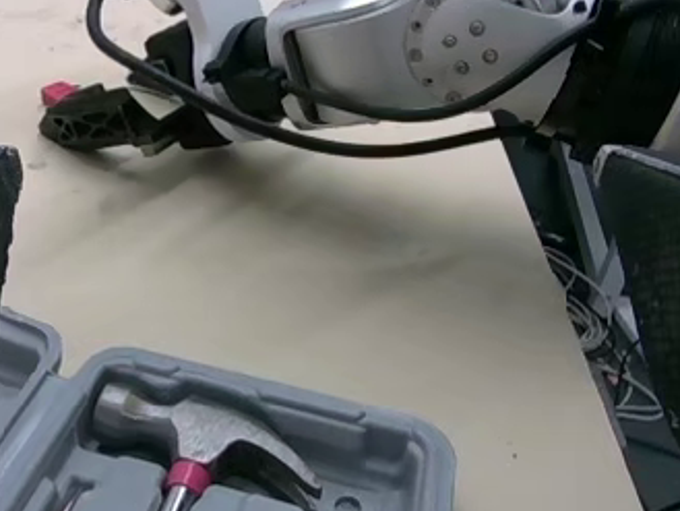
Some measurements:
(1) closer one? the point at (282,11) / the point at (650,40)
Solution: That's the point at (650,40).
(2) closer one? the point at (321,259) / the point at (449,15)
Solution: That's the point at (449,15).
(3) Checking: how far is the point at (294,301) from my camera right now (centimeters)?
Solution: Estimated at 33.9 cm.
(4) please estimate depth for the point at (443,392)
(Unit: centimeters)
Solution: It's 30.2 cm away.
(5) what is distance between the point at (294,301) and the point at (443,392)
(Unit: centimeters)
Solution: Around 7.5 cm.
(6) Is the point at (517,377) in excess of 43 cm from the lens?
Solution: No
